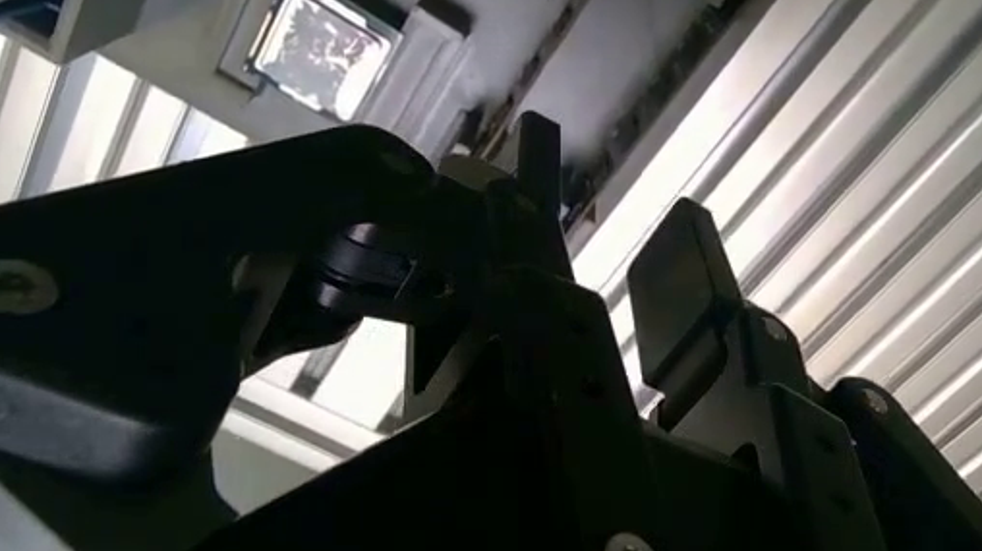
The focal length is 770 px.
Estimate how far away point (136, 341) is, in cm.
6.7
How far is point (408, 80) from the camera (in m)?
0.234
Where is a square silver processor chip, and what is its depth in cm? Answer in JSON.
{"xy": [323, 51], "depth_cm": 22.6}
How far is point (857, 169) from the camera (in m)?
0.262
